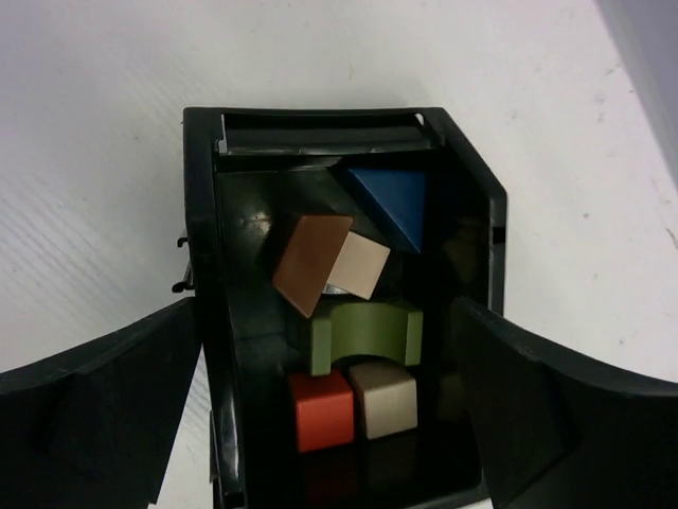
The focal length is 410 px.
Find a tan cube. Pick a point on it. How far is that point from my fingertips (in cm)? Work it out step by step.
Where the fingertips would meet: at (322, 326), depth: about 14.8 cm
Tan cube: at (385, 387), depth: about 21.4 cm
Ahead = object depth - fingertip depth = 21.4 - 14.8 = 6.6 cm
Right of the fingertips: about 2.9 cm
Down from the fingertips: about 4.3 cm
Total distance = sqrt(ahead^2 + right^2 + down^2) = sqrt(6.6^2 + 2.9^2 + 4.3^2) = 8.4 cm
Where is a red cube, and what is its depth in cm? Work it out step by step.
Position in the image: (323, 398)
Edge pixels: (319, 376), (328, 447)
Apparent size = sqrt((328 - 319)^2 + (447 - 376)^2) = 72 px
True size: about 3.5 cm
Depth = focal length * true size / apparent size = 410 * 3.5 / 72 = 19.9 cm
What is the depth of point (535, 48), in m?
0.245
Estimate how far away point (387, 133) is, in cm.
18.8
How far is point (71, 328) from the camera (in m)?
0.197
